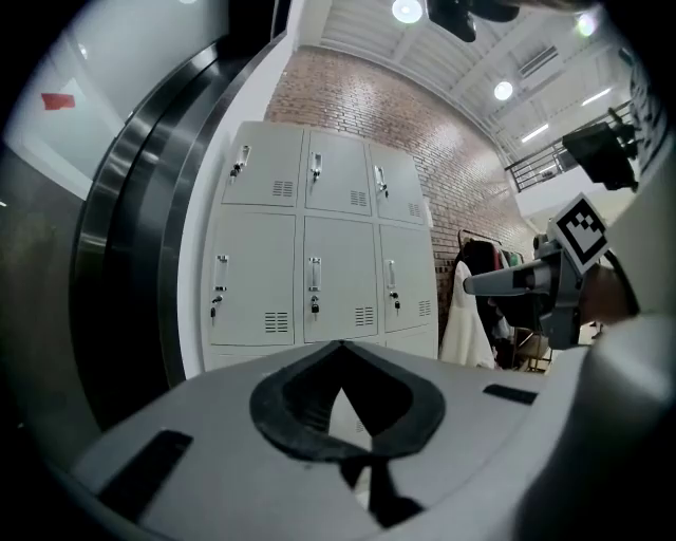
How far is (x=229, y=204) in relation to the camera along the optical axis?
0.444 m

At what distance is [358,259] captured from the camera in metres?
0.556

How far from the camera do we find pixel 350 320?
51.1cm

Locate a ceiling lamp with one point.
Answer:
(407, 10)

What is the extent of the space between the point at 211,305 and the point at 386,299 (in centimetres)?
57.3

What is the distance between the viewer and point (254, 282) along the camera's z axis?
440mm

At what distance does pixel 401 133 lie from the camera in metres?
1.473

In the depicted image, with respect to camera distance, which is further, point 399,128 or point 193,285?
point 399,128

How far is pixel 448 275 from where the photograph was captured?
4.268 ft

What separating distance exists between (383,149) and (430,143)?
179.1cm

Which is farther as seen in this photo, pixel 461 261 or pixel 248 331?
pixel 461 261

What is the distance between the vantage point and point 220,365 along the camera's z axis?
1.202 feet

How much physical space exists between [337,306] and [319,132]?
75.4 centimetres

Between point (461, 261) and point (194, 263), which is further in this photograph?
point (461, 261)

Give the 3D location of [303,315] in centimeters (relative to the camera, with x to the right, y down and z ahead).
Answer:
(-10.8, 14.6, 47.0)

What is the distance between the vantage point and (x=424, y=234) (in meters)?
0.681

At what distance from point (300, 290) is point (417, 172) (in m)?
1.681

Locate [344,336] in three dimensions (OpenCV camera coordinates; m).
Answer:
(0.020, 0.226, 0.496)
